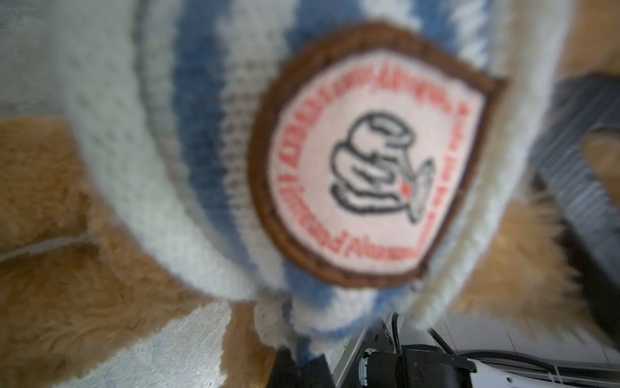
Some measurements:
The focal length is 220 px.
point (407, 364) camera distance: 30.9 cm.
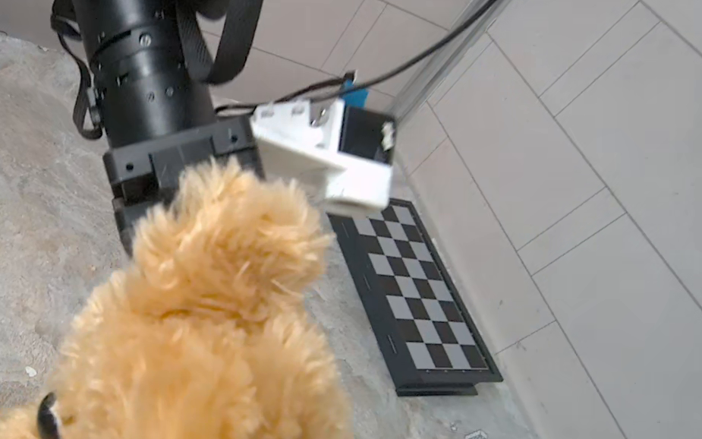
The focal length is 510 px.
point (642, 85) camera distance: 72.1 cm.
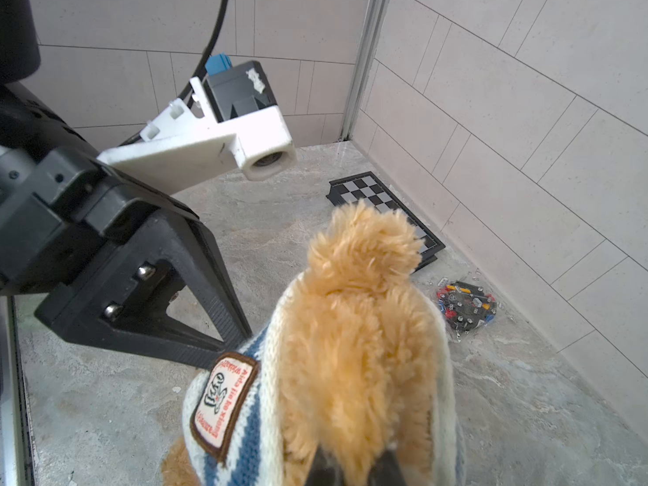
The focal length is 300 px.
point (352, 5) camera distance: 68.5 cm.
